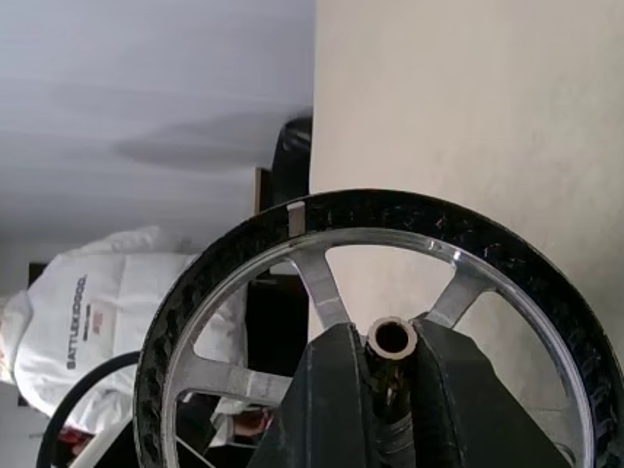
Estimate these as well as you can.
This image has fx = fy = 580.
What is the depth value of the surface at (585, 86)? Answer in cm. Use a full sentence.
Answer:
The depth of the surface at (585, 86) is 20.4 centimetres.
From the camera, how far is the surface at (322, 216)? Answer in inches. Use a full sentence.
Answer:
From where the picture was taken, the surface at (322, 216) is about 4.3 inches away.
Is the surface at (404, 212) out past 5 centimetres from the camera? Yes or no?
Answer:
yes
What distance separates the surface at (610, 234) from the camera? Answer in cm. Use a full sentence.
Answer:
The range from the camera to the surface at (610, 234) is 18.3 centimetres.
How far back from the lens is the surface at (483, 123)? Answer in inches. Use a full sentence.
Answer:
Looking through the camera, the surface at (483, 123) is about 10.9 inches away.
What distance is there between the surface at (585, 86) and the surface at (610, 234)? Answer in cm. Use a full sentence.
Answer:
The surface at (585, 86) and the surface at (610, 234) are 5.6 centimetres apart.
